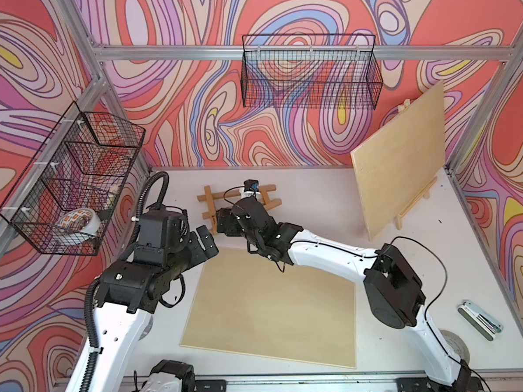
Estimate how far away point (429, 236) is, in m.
1.033
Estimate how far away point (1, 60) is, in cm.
63.5
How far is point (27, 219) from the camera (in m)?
0.652
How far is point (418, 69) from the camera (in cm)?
98.2
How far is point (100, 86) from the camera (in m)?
0.941
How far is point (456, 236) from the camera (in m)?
1.031
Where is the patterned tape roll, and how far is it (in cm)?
(87, 220), 72.8 cm
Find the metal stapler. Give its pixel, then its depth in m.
(480, 319), 0.841 m
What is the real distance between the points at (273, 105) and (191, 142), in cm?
33.8
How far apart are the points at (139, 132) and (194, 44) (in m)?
0.295
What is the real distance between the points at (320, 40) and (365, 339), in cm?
82.9
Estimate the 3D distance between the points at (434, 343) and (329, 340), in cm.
29.6
